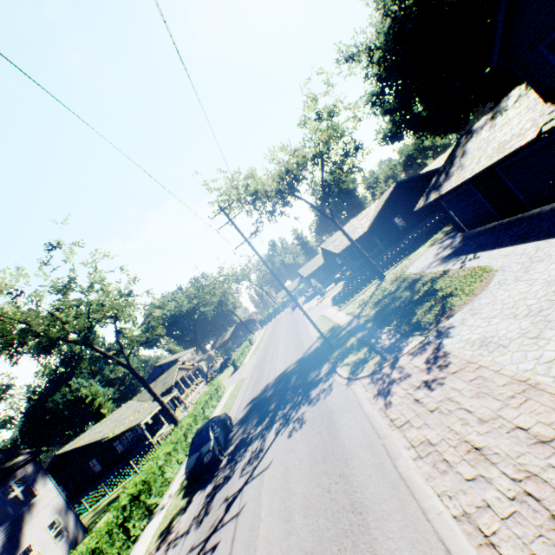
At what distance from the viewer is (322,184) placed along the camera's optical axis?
2636 cm

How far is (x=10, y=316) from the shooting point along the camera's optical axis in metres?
22.8

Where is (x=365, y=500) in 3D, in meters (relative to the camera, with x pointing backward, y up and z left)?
(-6.34, -5.10, -2.01)

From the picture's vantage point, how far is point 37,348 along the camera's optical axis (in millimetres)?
21562

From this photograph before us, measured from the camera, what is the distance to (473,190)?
683 inches

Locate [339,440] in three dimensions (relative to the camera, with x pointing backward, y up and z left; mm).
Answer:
(-8977, -5288, -2006)

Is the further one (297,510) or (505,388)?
(297,510)

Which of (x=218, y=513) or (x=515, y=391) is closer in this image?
(x=515, y=391)

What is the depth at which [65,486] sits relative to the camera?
107ft

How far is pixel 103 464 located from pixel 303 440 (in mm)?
34731

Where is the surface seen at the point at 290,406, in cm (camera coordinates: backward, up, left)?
(-1460, -678, -66)

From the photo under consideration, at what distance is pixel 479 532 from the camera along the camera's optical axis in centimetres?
437

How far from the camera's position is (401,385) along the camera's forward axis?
9.20 metres

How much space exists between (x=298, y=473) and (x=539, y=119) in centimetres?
1671

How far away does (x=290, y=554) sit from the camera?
6.50m

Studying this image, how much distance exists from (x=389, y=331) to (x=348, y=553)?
9.61 meters

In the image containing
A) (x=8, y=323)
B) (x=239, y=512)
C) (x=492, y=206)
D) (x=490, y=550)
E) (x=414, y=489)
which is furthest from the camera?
(x=8, y=323)

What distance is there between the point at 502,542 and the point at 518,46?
51.7 feet

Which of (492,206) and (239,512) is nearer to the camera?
(239,512)

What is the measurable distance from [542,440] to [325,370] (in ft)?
36.6

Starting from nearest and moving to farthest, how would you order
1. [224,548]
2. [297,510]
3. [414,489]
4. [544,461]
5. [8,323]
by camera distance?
[544,461] → [414,489] → [297,510] → [224,548] → [8,323]

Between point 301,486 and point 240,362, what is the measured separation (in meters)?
36.7

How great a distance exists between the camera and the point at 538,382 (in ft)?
19.5
